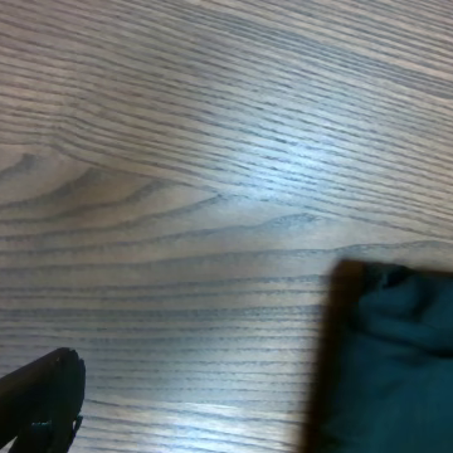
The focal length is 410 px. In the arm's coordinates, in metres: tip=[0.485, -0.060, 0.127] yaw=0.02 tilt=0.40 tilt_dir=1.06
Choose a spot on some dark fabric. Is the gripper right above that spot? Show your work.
Dark fabric: at (433, 321)
Going straight down, the gripper lands at: (227, 261)
Gap right in the image: about 0.114 m
Gap up in the image: about -0.033 m
Image right, in the arm's axes = (cos(yaw), sin(yaw)) = (cos(0.02), sin(0.02)) = (1.000, 0.020)
Image up, in the arm's axes = (-sin(yaw), cos(yaw)) = (-0.020, 1.000)
Move = gap right * image right + gap up * image up = 0.114 * (1.000, 0.020) + (-0.033) * (-0.020, 1.000) = (0.115, -0.031) m
New position = tip + move = (0.485, -0.060) + (0.115, -0.031) = (0.600, -0.091) m
Distance to move = sqrt(0.115^2 + (-0.031)^2) = 0.119 m
Lined up (within 0.02 m)? 0.119 >= 0.02, so no
